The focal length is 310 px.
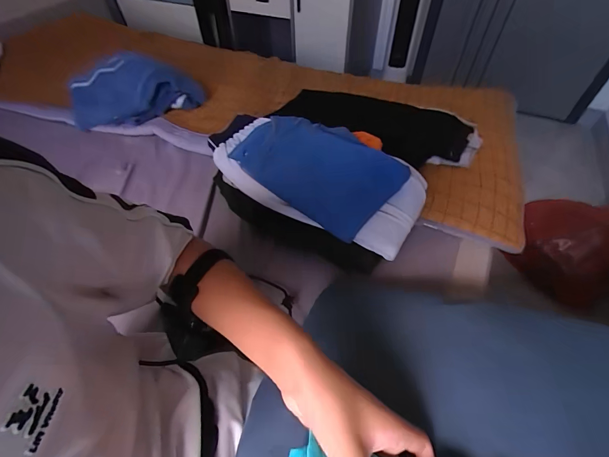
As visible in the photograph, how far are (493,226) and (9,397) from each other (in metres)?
0.757

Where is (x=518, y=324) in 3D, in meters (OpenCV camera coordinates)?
(0.277, 0.125, 0.405)

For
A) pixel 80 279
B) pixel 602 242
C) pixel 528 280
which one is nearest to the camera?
pixel 80 279

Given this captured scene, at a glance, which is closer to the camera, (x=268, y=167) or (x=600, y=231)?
(x=268, y=167)

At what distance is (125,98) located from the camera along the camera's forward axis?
3.015 feet

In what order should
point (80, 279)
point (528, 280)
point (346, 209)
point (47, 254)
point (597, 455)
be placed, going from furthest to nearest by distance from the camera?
1. point (528, 280)
2. point (346, 209)
3. point (597, 455)
4. point (80, 279)
5. point (47, 254)

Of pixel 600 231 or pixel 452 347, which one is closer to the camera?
pixel 452 347

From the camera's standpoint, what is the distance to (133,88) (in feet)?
2.998

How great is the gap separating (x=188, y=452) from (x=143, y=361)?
0.114m

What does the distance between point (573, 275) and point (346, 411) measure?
1.203 meters

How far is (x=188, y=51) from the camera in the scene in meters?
1.354

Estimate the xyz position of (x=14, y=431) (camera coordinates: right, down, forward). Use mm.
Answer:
(-159, 112, 172)

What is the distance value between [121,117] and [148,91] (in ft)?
0.369

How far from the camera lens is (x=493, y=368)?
15.85 inches

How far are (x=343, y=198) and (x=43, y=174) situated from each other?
0.432 meters

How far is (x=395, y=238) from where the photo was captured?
0.536 m

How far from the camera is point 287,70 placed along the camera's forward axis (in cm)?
111.8

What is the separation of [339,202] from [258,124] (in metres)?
0.260

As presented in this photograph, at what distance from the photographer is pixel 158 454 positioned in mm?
315

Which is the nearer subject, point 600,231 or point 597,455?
point 597,455

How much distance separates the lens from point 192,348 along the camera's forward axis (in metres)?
0.361

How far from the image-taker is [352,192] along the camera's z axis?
1.861ft

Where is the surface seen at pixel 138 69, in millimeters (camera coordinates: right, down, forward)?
(-483, -463, 909)
